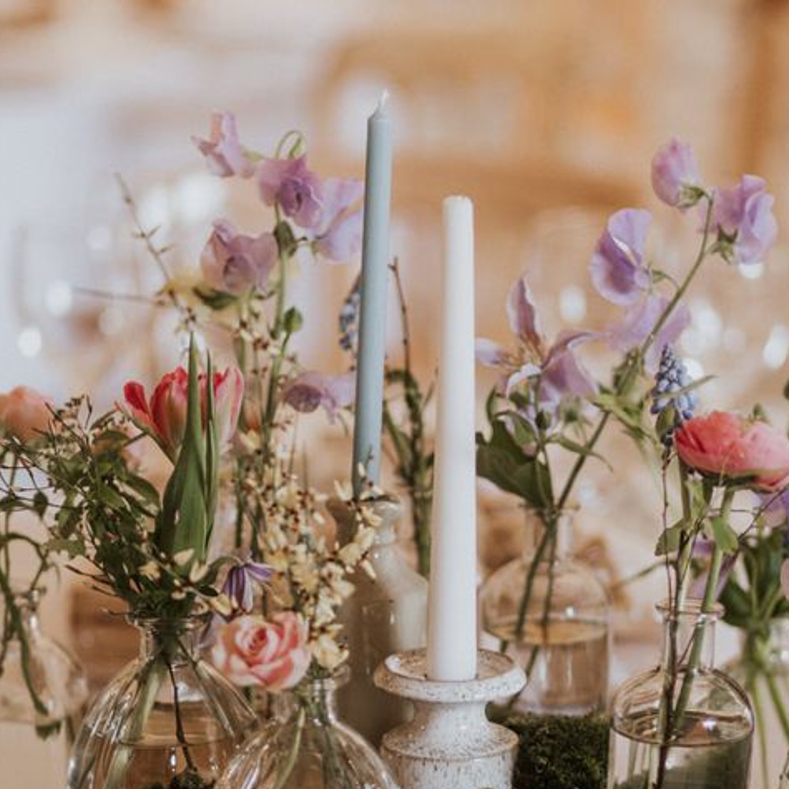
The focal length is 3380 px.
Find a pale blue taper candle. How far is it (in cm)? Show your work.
Pixel: (374, 301)
Edge pixels: (362, 490), (384, 90)
Apparent size = √((384 - 362)² + (490 - 90)²) = 401 px
Real size ≈ 17.2 cm
Depth = focal length × real size / apparent size = 3380 × 17.2 / 401 = 145.0 cm
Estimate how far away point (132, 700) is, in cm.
151.1
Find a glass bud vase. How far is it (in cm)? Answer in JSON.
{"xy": [10, 735], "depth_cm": 160.9}
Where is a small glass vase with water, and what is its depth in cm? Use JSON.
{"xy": [681, 759], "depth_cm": 145.8}
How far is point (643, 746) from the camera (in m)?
1.465
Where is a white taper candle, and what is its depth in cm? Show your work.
Pixel: (454, 460)
Edge pixels: (450, 678), (457, 196)
Apparent size = √((457 - 450)² + (678 - 196)²) = 482 px
Real size ≈ 20.6 cm
Depth = focal length × real size / apparent size = 3380 × 20.6 / 482 = 144.5 cm
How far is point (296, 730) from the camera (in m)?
1.408
